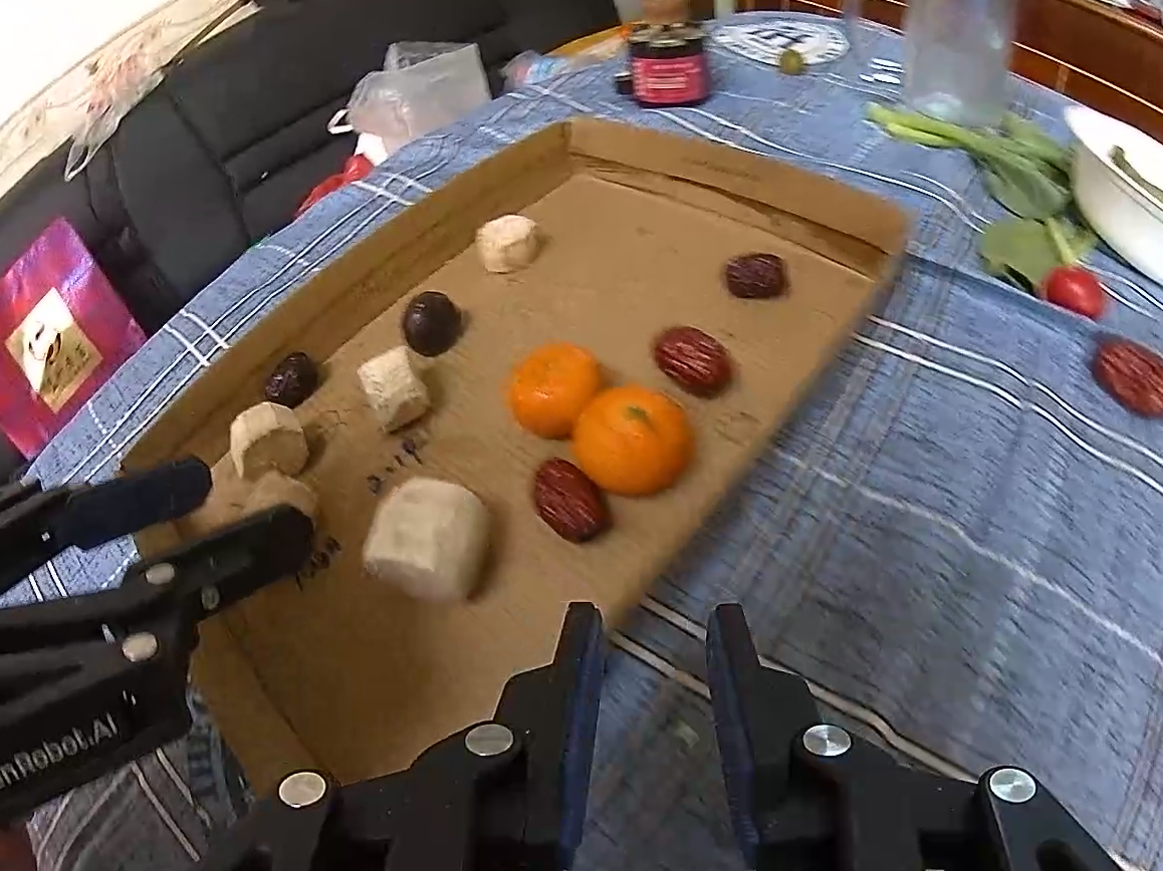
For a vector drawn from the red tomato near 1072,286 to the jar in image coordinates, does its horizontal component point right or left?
Left.
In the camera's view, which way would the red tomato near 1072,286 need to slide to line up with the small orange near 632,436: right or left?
Left.
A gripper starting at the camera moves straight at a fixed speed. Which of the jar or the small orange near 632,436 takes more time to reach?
The jar.
